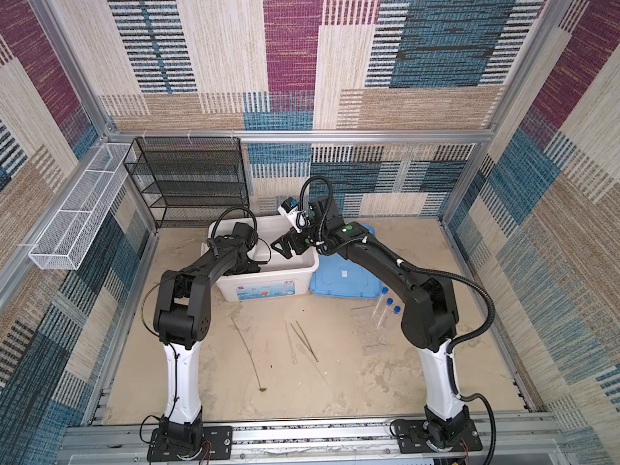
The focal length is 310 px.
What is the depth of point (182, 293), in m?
0.614
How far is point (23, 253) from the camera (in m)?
0.631
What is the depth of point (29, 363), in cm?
66.6
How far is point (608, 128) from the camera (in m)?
0.632
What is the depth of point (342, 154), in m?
1.066
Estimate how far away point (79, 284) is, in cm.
82.9
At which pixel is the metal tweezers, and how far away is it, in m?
(308, 346), 0.901 m
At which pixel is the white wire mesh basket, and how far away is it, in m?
(66, 245), 0.711 m
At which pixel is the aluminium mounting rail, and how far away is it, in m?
(356, 442), 0.752 m
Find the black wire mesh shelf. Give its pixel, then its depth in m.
(179, 178), 1.109 m
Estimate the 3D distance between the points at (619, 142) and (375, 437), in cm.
82.9
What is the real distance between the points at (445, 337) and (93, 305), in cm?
91.3
